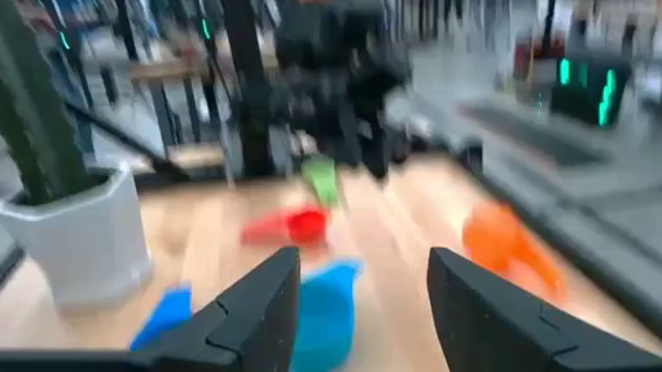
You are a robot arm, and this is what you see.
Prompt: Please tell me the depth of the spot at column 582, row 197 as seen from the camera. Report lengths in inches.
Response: 94.6 inches

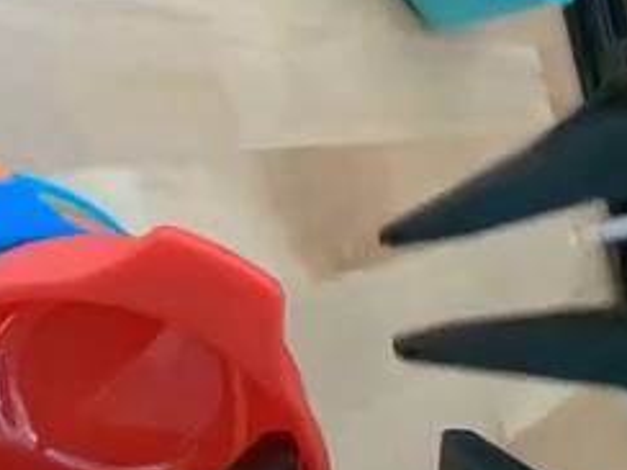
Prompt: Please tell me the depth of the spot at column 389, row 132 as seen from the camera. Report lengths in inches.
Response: 13.7 inches

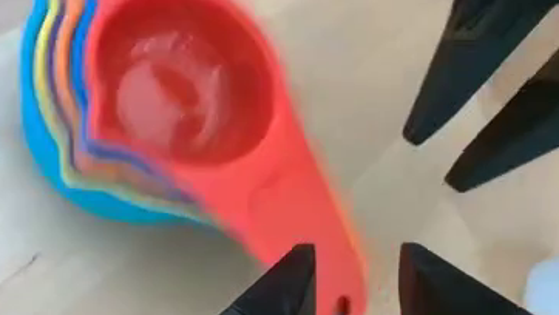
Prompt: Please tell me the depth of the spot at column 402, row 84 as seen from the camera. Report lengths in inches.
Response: 11.7 inches

